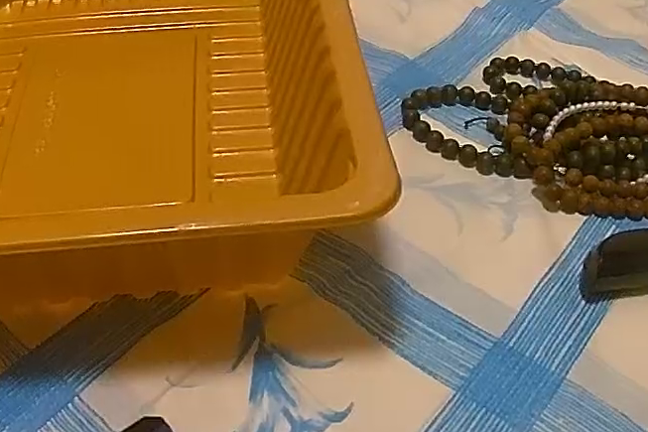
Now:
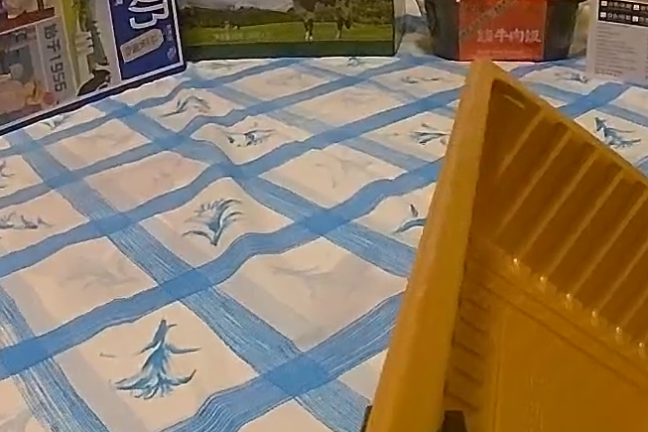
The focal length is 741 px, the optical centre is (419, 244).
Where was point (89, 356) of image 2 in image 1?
out of view
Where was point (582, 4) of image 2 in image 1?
out of view
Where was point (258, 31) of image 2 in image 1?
out of view
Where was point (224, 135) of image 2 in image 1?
out of view
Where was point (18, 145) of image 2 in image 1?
out of view
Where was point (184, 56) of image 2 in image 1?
out of view
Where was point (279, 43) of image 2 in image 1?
out of view
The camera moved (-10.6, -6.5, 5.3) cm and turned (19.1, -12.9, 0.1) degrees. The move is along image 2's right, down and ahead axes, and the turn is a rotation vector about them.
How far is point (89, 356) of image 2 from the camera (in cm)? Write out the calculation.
In image 1: out of view, so can't triangulate
Depth by eye: about 37.8 cm
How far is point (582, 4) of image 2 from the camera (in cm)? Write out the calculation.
In image 1: out of view, so can't triangulate
Depth by eye: about 82.5 cm
